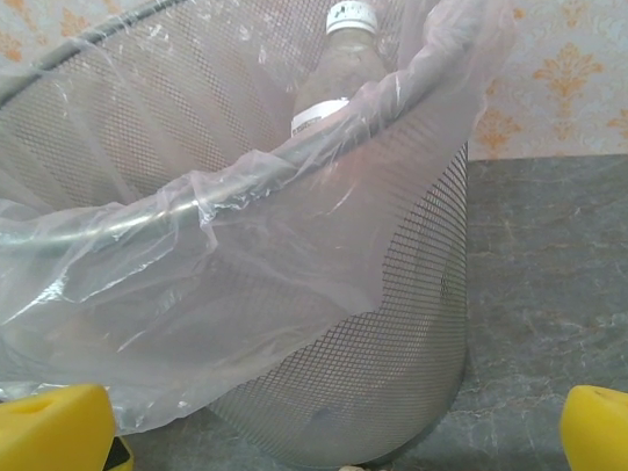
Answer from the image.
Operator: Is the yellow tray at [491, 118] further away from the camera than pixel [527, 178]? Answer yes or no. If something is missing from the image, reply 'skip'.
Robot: skip
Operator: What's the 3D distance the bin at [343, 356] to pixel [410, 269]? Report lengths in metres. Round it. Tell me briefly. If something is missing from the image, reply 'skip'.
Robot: Around 0.05 metres.
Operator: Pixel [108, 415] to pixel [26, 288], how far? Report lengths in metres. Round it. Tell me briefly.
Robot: Around 0.05 metres, point to point.
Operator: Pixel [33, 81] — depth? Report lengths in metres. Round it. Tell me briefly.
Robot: Roughly 0.27 metres from the viewpoint.
